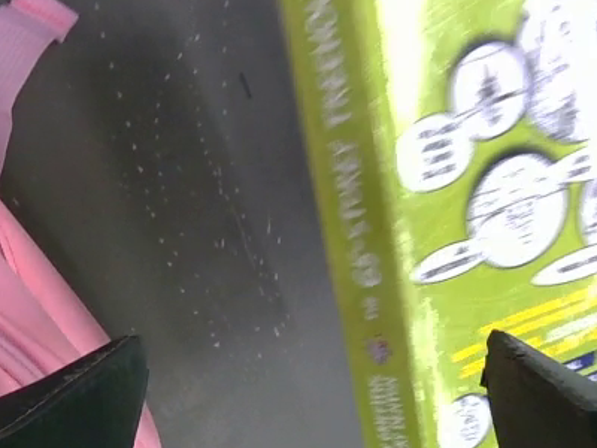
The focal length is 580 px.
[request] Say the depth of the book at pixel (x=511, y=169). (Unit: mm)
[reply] 181 millimeters.
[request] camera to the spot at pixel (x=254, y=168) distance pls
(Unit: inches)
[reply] 14.0 inches.
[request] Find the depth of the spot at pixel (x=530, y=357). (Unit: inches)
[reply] 4.7 inches.
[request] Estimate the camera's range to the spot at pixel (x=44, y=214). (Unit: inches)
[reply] 10.8 inches.
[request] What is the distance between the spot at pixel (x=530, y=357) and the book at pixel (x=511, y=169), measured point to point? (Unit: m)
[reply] 0.077 meters.
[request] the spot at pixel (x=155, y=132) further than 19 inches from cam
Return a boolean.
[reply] False
